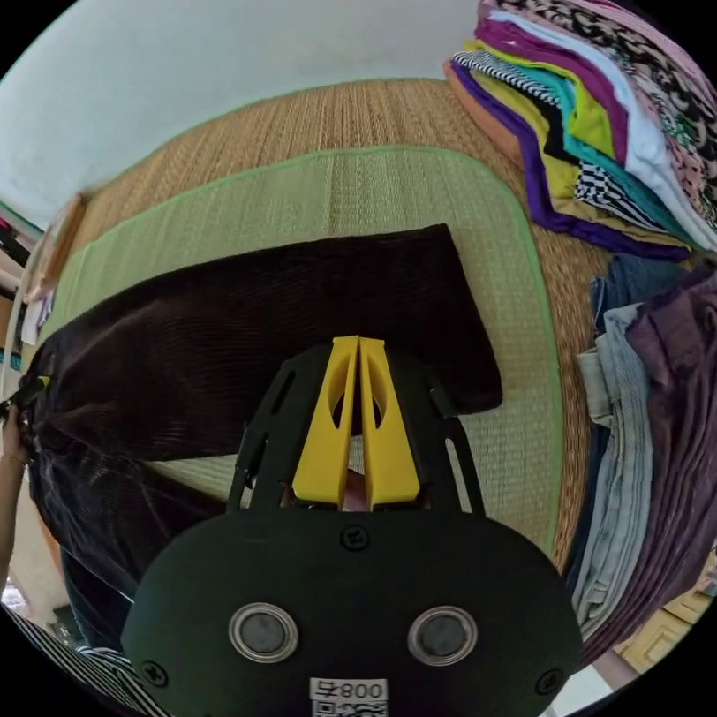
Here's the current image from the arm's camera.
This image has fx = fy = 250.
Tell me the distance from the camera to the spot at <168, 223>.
approx. 30.9 centimetres
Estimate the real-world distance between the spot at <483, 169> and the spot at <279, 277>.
approx. 30.0 centimetres
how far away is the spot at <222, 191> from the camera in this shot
approx. 29.9 centimetres
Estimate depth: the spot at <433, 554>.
approx. 4.4 centimetres
